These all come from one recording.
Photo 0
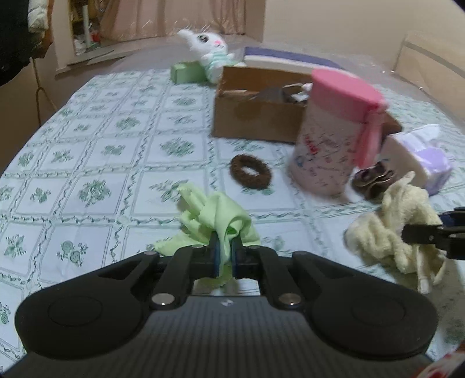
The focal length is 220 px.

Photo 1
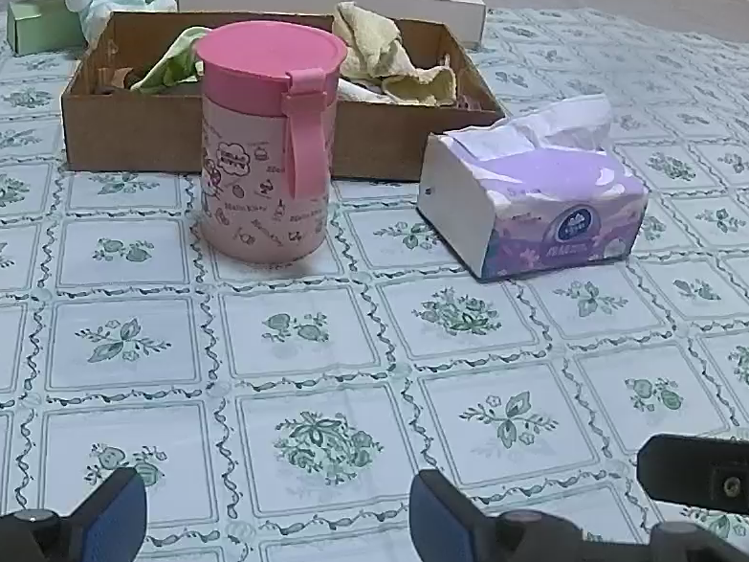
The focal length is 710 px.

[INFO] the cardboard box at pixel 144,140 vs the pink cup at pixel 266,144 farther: cardboard box
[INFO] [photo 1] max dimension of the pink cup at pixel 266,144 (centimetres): 16
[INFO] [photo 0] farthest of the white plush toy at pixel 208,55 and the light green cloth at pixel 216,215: white plush toy
